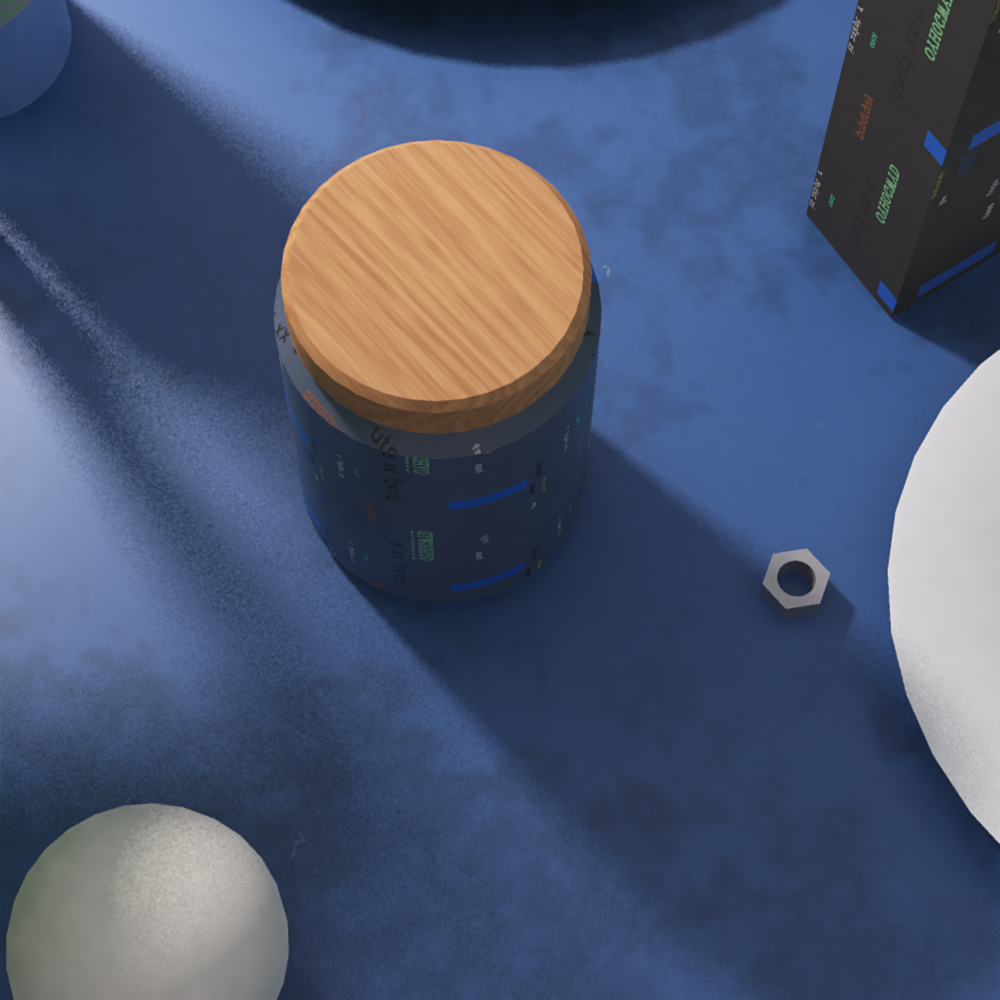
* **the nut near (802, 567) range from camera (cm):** 63.3
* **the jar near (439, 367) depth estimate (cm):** 53.1
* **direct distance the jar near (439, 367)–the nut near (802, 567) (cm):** 14.8
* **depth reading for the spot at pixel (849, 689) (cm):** 62.5
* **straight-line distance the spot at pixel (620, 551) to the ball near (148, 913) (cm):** 17.5
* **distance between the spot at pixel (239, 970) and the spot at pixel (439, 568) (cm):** 12.0
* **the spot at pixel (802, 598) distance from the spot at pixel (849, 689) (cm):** 2.7
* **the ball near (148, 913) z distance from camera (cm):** 53.2
